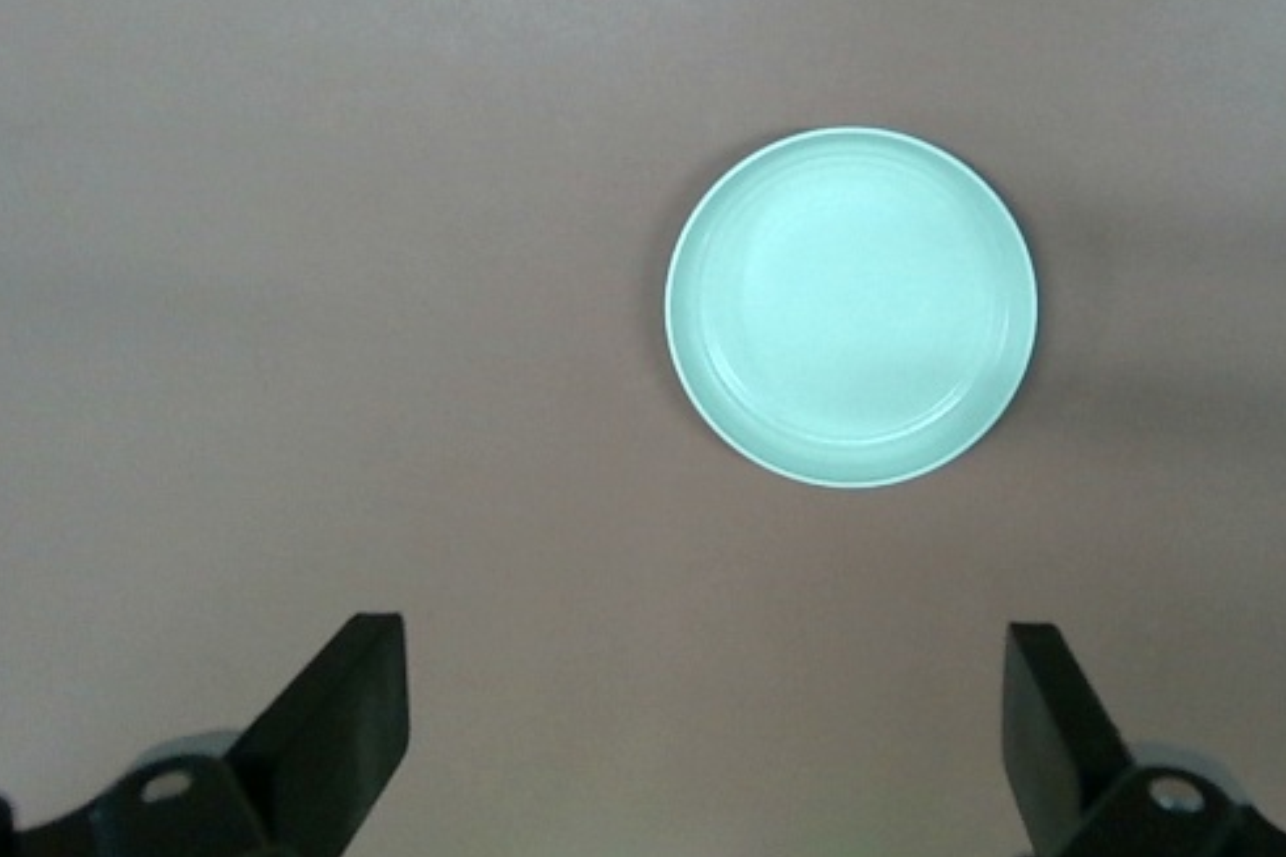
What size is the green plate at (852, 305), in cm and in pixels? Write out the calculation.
Real size ≈ 20.0 cm
Opposite edges: (663, 307), (1038, 307)
Size in the image = 1038 − 663 = 375 px
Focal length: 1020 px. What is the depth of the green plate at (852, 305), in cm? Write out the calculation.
Depth = focal length × real size / size in the image = 1020 × 20.0 / 375 = 54.4 cm
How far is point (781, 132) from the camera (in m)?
0.552
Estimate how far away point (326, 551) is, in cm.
62.0
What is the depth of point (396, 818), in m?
0.659
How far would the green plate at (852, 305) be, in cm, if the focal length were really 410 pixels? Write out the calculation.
Depth = focal length × real size / size in the image = 410 × 20.0 / 375 = 21.9 cm
